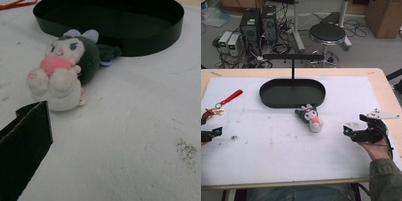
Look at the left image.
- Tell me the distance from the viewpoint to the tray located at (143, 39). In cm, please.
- approx. 24.6 cm
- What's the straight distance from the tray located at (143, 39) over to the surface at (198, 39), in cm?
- approx. 9.3 cm
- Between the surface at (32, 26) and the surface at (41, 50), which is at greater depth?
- the surface at (32, 26)
